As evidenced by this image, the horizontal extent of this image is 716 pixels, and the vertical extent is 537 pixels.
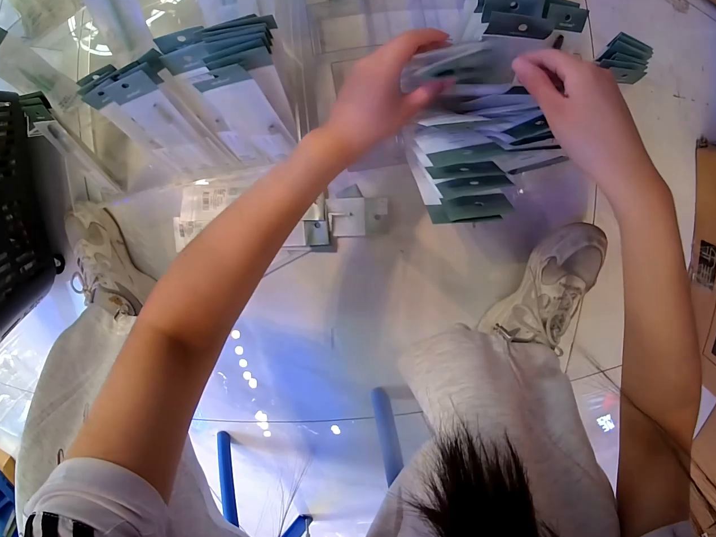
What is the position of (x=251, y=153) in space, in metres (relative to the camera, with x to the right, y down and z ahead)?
(-0.126, -0.133, 0.381)

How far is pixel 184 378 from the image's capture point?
20.8 cm

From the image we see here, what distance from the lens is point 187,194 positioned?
417 millimetres

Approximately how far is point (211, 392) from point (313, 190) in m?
0.455

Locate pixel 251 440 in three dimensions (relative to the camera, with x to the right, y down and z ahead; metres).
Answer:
(-0.205, 0.322, 0.575)

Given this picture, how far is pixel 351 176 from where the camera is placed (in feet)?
1.394

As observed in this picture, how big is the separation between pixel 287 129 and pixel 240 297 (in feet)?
0.571

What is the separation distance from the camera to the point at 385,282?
1.561 feet

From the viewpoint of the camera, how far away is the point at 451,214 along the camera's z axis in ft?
0.842

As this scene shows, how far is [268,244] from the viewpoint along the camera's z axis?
0.263 meters

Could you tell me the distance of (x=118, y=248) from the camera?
16.55 inches

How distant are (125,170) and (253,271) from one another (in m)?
0.322

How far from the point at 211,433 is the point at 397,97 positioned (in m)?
0.637

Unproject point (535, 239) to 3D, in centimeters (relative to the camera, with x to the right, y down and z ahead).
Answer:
(25.3, -4.1, 45.2)

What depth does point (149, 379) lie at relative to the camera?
175mm

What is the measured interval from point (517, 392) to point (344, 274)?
278 millimetres

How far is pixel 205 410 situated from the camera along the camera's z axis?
565 mm
